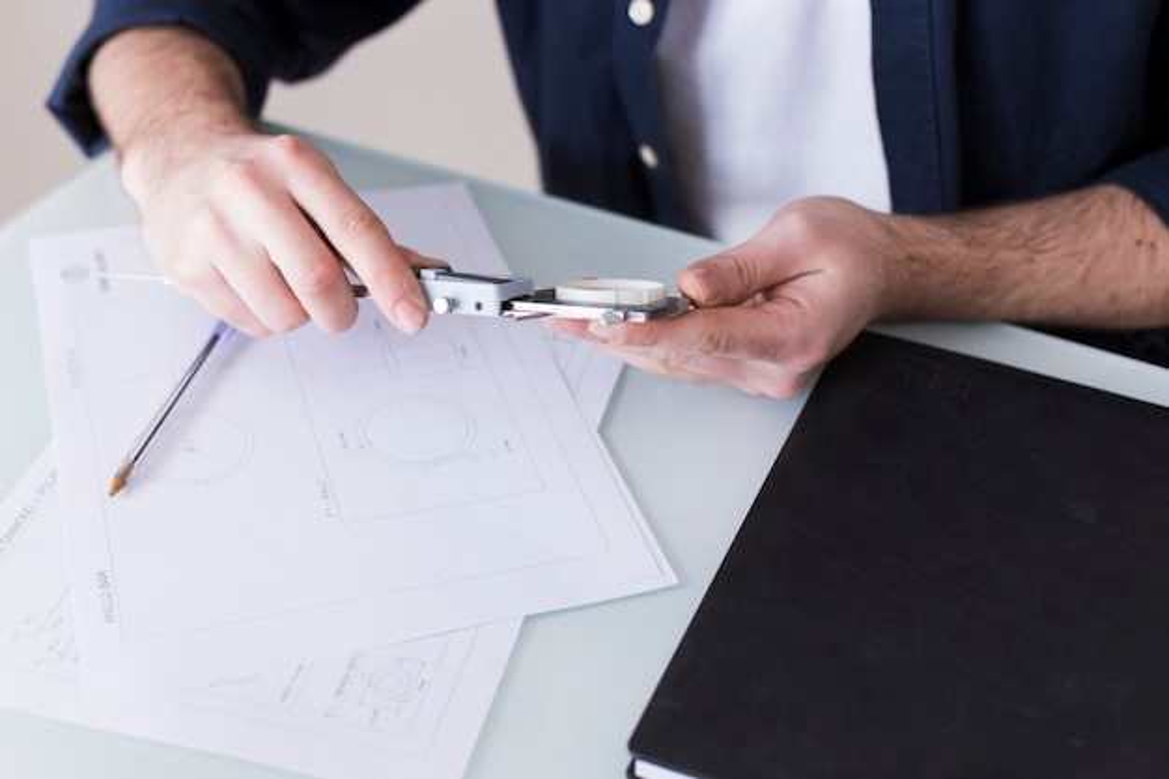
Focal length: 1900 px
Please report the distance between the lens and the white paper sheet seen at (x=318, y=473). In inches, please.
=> Maybe 28.9 inches.
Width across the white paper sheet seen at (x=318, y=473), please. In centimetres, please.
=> My estimate is 22.0 centimetres.
